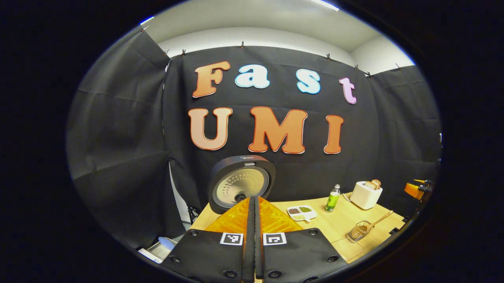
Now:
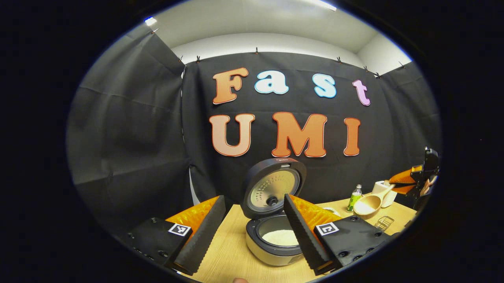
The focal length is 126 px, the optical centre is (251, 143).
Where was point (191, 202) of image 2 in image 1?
[172, 195]
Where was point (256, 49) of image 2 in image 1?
[242, 43]
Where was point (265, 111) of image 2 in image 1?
[244, 105]
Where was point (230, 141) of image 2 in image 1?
[207, 134]
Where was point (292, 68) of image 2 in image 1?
[276, 63]
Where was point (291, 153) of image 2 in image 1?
[268, 148]
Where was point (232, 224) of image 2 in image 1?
[208, 218]
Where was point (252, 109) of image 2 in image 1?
[230, 103]
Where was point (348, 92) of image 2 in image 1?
[333, 89]
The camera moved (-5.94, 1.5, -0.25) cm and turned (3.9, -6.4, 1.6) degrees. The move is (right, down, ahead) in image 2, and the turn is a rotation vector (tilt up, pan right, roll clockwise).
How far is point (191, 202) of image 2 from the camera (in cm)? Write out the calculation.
Match in image 1: (172, 195)
Lens distortion: too large to triangulate
Depth ≈ 84.8 cm
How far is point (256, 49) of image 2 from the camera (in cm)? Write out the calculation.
Match in image 1: (242, 43)
Lens distortion: too large to triangulate
Depth ≈ 78.1 cm
